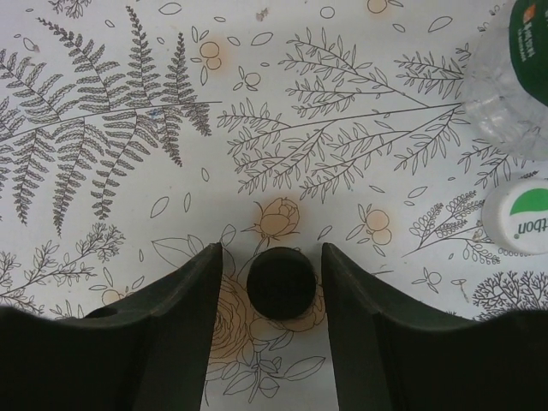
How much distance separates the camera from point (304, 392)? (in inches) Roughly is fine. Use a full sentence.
Seen from the camera, point (304, 392) lies at a depth of 6 in.
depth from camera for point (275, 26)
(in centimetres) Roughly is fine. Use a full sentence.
Measured from the camera, point (275, 26) is 15 cm away.
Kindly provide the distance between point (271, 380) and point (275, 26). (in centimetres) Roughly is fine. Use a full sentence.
Taking depth into account, point (271, 380) and point (275, 26) are 16 cm apart.
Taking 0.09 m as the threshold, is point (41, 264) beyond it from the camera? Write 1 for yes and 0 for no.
1
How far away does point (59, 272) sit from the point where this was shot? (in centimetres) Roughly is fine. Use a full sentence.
Seen from the camera, point (59, 272) lies at a depth of 16 cm.
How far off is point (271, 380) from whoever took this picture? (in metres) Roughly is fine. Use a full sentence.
Along the camera's viewing axis, point (271, 380) is 0.15 m out.
